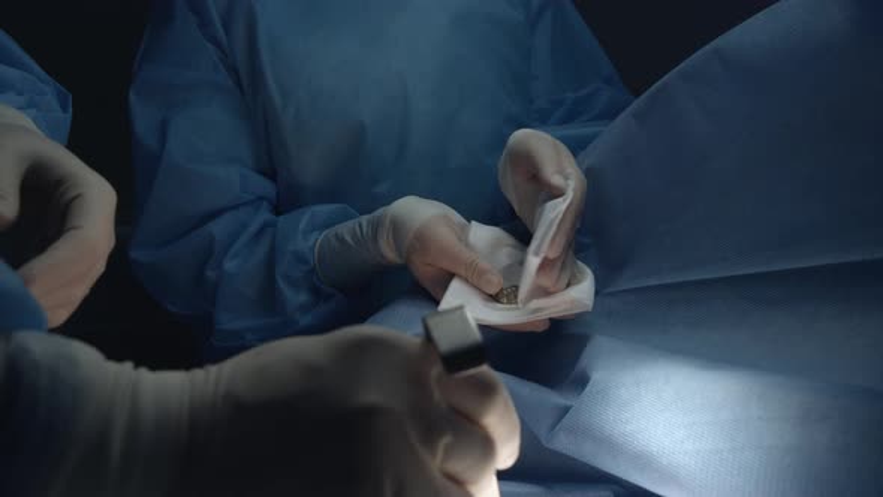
The width across the folded gauze seen at (521, 274) works out to 0.08m.
The maximum extent of the folded gauze seen at (521, 274) is roughly 0.13m.
The z-distance from the camera to the folded gauze seen at (521, 274) is 1.10m.
